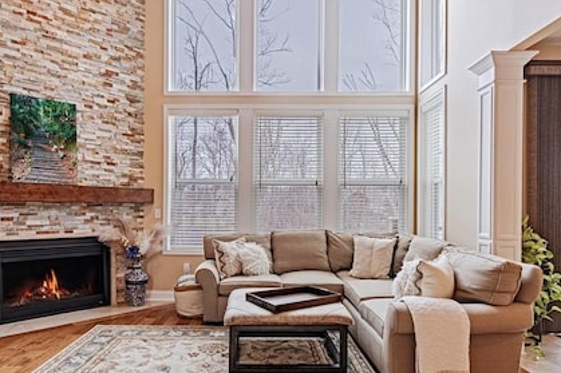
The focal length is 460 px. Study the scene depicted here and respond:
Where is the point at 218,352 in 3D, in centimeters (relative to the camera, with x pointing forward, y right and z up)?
(377, -51, -138)

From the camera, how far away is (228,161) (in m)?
6.07

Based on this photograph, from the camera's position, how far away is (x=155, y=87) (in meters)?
6.04

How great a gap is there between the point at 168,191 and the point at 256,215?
118 cm

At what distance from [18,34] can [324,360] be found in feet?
14.8

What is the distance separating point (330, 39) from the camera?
6123 mm

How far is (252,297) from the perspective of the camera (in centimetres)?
362

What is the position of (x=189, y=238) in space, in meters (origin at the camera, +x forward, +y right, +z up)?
(6.00, -1.18, -0.68)

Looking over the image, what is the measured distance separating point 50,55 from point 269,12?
8.92ft

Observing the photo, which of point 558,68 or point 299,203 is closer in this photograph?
point 558,68

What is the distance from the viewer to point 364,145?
6086 millimetres

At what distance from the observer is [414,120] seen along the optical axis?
6.04 meters

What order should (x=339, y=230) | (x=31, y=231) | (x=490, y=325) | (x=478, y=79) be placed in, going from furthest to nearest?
(x=339, y=230), (x=31, y=231), (x=478, y=79), (x=490, y=325)

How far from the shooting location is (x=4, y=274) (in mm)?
4836

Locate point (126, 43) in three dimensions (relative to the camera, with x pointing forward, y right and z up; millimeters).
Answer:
(5886, -1900, 1761)

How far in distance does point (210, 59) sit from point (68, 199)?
2.53 metres

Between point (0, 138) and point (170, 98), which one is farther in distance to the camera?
point (170, 98)

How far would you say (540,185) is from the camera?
14.5ft

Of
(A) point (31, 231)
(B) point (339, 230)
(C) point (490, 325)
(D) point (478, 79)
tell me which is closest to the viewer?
(C) point (490, 325)

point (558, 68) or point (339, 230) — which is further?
point (339, 230)

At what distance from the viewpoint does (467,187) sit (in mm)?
4362

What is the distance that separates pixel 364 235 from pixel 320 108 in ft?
5.85

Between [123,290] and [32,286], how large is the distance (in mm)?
1002
